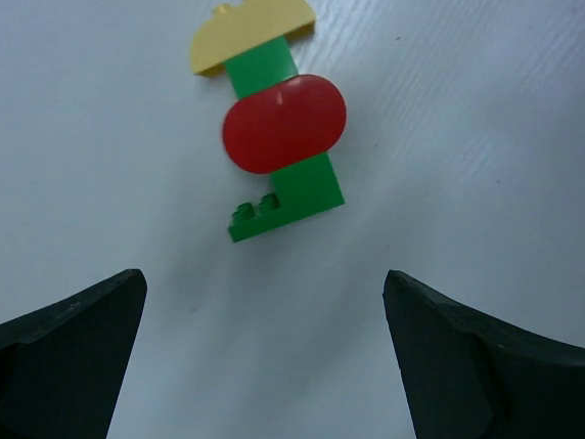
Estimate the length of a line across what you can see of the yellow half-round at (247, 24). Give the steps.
Physical size ~ 6.1 cm
Edges: (189, 50), (305, 0)
Size in pixels = sqrt((305 - 189)**2 + (50 - 0)**2) = 126 px
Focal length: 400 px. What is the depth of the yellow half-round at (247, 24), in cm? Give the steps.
Depth = focal length * physical size / size in pixels = 400 * 6.1 / 126 = 19.4 cm
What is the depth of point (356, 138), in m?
0.23
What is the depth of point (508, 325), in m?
0.09
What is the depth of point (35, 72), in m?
0.23
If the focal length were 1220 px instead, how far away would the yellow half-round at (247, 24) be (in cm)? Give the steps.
Depth = focal length * physical size / size in pixels = 1220 * 6.1 / 126 = 59.1 cm
